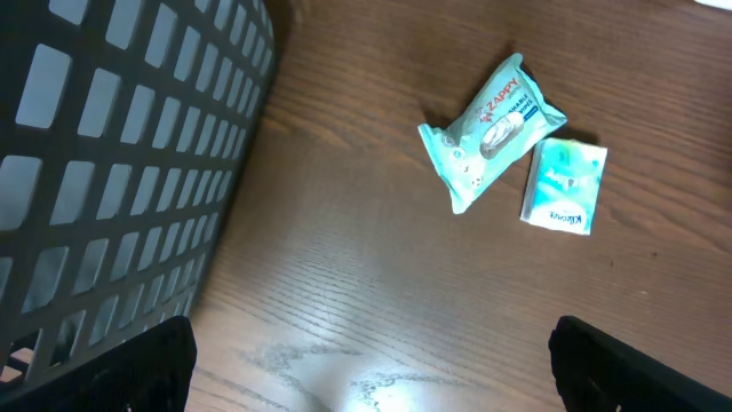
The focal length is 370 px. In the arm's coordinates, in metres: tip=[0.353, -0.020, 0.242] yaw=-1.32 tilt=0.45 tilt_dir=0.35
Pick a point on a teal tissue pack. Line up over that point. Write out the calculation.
Teal tissue pack: at (567, 164)
Where the gripper would land: (381, 241)
Gap right in the picture ≈ 0.153 m
Gap up in the picture ≈ 0.069 m
Picture right, in the arm's axes = (cos(yaw), sin(yaw)) = (cos(-1.32), sin(-1.32)) = (0.248, -0.969)
Picture up, in the arm's axes = (-sin(yaw), cos(yaw)) = (0.969, 0.248)
Move = gap right × picture right + gap up × picture up = 0.153 × (0.248, -0.969) + 0.069 × (0.969, 0.248) = (0.105, -0.131) m
Target = tip + move = (0.353, -0.020) + (0.105, -0.131) = (0.458, -0.151) m
Distance to move = √(0.105² + (-0.131)²) = 0.168 m
Lined up before moving (within 0.02 m)? 0.168 ≥ 0.02, so no
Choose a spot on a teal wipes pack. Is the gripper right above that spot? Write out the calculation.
Teal wipes pack: at (509, 118)
Where the gripper would land: (381, 241)
Gap right in the picture ≈ 0.102 m
Gap up in the picture ≈ 0.104 m
Picture right, in the arm's axes = (cos(yaw), sin(yaw)) = (cos(-1.32), sin(-1.32)) = (0.248, -0.969)
Picture up, in the arm's axes = (-sin(yaw), cos(yaw)) = (0.969, 0.248)
Move = gap right × picture right + gap up × picture up = 0.102 × (0.248, -0.969) + 0.104 × (0.969, 0.248) = (0.126, -0.073) m
Target = tip + move = (0.353, -0.020) + (0.126, -0.073) = (0.479, -0.093) m
Distance to move = √(0.126² + (-0.073)²) = 0.146 m
Lined up (within 0.02 m)? 0.146 ≥ 0.02, so no
